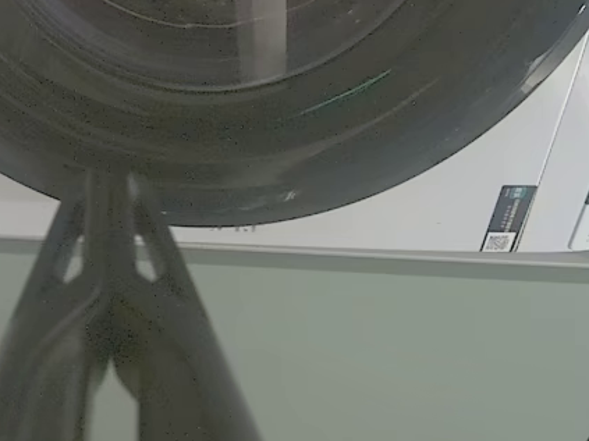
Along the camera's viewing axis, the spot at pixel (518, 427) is 31.2in out.
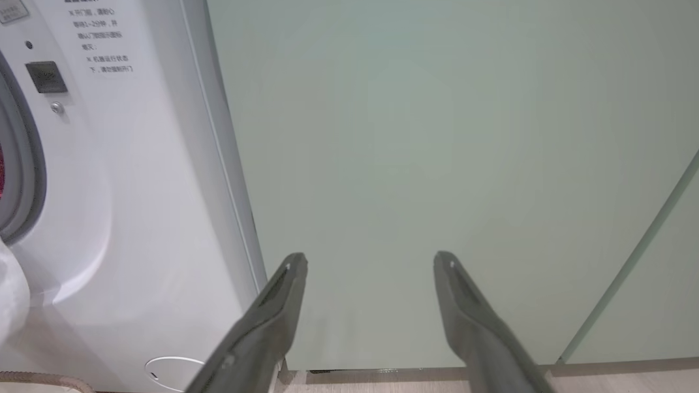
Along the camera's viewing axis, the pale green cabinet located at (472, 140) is 10.9in out.
